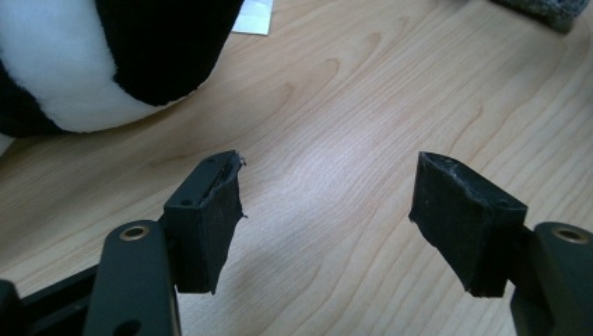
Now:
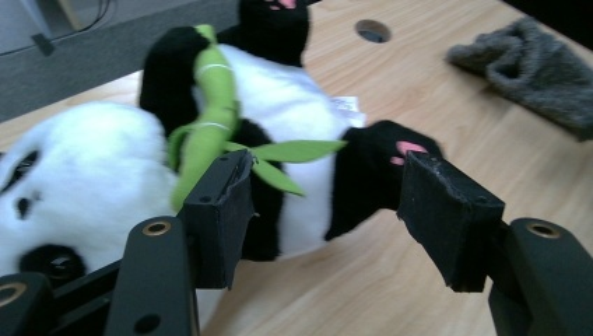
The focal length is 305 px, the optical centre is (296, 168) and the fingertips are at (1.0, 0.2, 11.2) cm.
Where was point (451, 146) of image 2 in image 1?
[385, 37]
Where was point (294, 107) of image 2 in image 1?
out of view
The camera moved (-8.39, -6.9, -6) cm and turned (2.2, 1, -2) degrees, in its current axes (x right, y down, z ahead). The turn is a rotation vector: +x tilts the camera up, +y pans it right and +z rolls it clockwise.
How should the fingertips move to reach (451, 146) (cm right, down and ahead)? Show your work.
In image 1: (385, 37)
Lens distortion: small
With the camera's turn undone = (385, 37) rotated by (-2.2, -1, 2) degrees = (382, 54)
Parallax in y = 54 - 146 = -92 px
Pixels from centre = 54 - 168 = -114 px
Depth = (focal length · move down - pixels from centre · move ahead) / parallax = (305 · (-6.9) - (-114) · (-6)) / (-92) = (-2104.5 - 684) / (-92) = -2788.5 / (-92) = 30.3 cm
Right of the camera = (x - centre x) · depth / focal length = (451 - 296) · 30.3 / 305 = 15.4 cm
Down from the camera = (y - centre y) · depth / focal length = (146 - 168) · 30.3 / 305 = -2.2 cm
Offset = (right, down, depth) - fingertips = (15.4, -2.2, 30.3) - (1.0, 0.2, 11.2) = (14.4, -2.4, 19.1) cm
Between the fingers? no
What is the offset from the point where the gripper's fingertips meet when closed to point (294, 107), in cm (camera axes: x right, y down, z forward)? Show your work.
In image 1: out of view, so can't triangulate
Depth ≈ 16.1 cm
Right of the camera = (x - centre x) · depth / focal length = (294 - 296) · 16.1 / 305 = -0.1 cm
Down from the camera = (y - centre y) · depth / focal length = (107 - 168) · 16.1 / 305 = -3.2 cm
Offset = (right, down, depth) - fingertips = (-0.1, -3.2, 16.1) - (1.0, 0.2, 11.2) = (-1.1, -3.4, 4.9) cm
Between the fingers? no
